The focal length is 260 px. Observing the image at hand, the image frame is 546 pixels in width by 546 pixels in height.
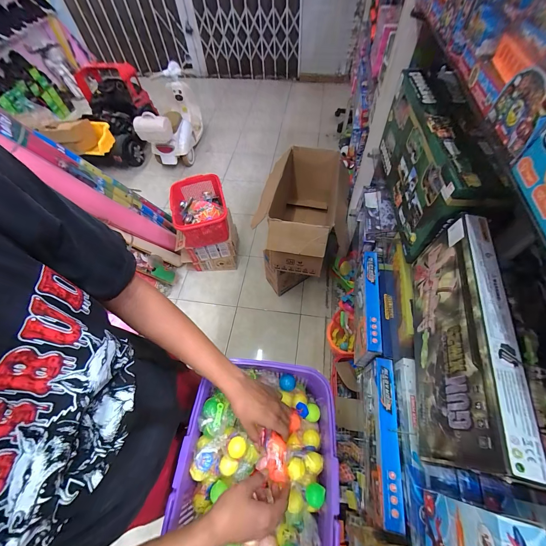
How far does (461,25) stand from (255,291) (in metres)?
1.38

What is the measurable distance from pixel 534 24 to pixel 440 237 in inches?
14.31

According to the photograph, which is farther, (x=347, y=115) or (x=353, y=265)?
(x=347, y=115)

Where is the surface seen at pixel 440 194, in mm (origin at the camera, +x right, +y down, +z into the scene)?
(348, -164, 536)

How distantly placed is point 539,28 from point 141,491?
2.599 feet

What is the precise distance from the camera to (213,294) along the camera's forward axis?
1.64m

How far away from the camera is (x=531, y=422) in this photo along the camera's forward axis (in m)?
0.33

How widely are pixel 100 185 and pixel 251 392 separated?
52.75 inches

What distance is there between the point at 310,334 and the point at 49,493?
4.454ft

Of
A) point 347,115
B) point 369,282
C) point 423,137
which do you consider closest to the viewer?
point 423,137

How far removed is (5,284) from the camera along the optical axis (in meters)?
0.22

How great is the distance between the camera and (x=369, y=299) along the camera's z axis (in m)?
0.81

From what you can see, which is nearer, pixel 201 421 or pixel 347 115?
pixel 201 421

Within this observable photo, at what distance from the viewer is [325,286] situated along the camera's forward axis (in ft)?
5.43

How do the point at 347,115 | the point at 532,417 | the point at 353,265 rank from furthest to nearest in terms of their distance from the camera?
the point at 347,115
the point at 353,265
the point at 532,417

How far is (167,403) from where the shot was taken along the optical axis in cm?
49.0

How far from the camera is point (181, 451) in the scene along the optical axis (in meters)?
0.50

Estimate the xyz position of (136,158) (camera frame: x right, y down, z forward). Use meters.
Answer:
(-1.193, -0.998, 2.261)

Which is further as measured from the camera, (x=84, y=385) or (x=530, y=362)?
(x=530, y=362)

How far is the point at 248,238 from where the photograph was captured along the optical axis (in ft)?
6.78

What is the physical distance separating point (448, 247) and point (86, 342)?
640 millimetres

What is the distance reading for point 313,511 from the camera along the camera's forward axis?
510 mm

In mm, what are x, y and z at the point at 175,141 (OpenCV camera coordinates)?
(-806, -1082, 2133)
